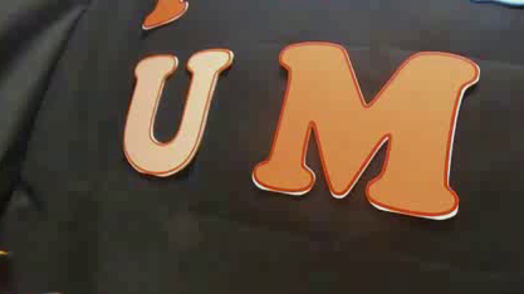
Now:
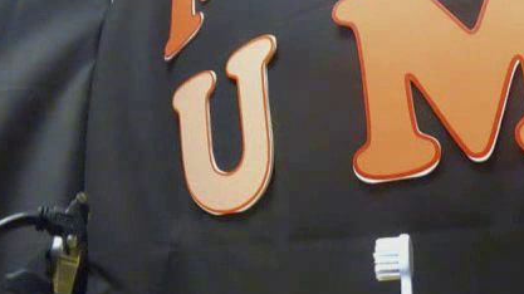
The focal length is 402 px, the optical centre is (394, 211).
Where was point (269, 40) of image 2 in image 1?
[228, 55]
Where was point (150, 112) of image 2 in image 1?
[112, 68]
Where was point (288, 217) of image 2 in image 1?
[193, 192]
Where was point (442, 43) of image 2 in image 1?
[344, 107]
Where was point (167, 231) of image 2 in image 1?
[93, 172]
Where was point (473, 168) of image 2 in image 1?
[331, 201]
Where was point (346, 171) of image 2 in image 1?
[246, 174]
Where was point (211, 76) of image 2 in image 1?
[174, 61]
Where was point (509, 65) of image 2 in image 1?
[380, 139]
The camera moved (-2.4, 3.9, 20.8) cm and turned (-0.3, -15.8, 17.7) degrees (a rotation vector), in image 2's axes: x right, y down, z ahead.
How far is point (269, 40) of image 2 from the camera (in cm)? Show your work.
In image 1: (228, 55)
Lens distortion: too large to triangulate
Depth ≈ 59.1 cm
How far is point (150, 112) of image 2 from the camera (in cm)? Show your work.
In image 1: (112, 68)
Lens distortion: too large to triangulate
Depth ≈ 76.0 cm
